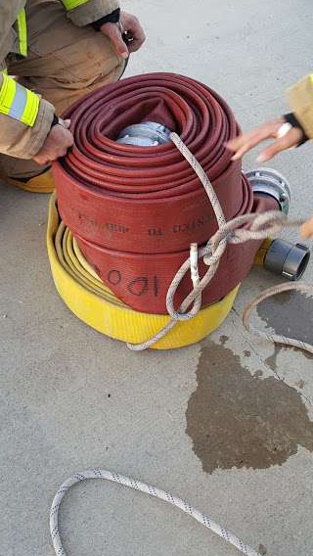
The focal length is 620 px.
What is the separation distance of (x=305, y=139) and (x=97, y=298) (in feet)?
2.73

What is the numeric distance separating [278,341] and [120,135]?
87cm

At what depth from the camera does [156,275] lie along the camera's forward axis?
1818 mm

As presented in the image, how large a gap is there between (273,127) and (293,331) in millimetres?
856

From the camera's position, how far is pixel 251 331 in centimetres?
215

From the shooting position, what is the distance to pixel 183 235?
1.73 meters

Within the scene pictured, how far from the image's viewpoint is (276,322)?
7.24 feet

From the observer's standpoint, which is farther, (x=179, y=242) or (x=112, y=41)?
(x=112, y=41)

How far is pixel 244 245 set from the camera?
6.31 ft

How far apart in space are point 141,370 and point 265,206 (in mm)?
731

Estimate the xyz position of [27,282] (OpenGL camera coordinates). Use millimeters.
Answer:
(-488, -16, -2339)

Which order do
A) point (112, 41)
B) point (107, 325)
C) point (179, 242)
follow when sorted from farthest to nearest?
point (112, 41) > point (107, 325) > point (179, 242)

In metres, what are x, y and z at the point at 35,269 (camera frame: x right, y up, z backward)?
(-0.47, 0.03, -2.38)

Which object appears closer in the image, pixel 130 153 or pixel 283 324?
pixel 130 153

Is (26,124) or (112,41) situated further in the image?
(112,41)

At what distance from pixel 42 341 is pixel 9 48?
3.63 ft

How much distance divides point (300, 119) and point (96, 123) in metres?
0.65

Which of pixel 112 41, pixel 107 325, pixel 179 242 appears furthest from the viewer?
pixel 112 41

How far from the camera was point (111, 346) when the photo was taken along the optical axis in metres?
2.15

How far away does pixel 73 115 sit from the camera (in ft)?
6.36

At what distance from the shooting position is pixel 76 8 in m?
2.42

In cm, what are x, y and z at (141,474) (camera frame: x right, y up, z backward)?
(-4, -57, -186)

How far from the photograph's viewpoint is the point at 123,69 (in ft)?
8.62
